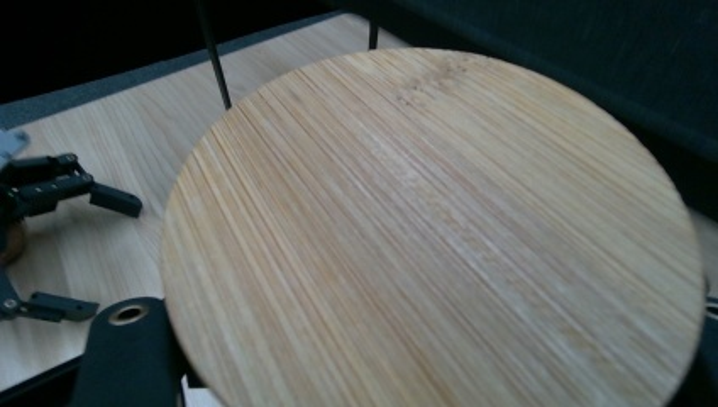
Can you tell how far the bamboo disc near (x=432, y=229) is from the camera?
70 millimeters.

